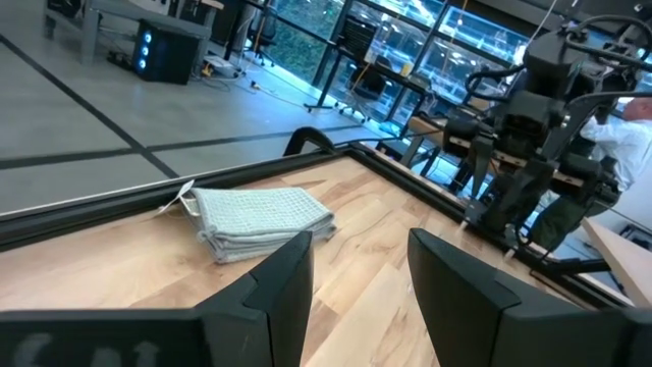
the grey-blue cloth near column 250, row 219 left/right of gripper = Left.
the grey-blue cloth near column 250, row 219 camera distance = 38.5 cm.
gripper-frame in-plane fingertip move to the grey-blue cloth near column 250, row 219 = Left 10.4 cm, down 11.2 cm.
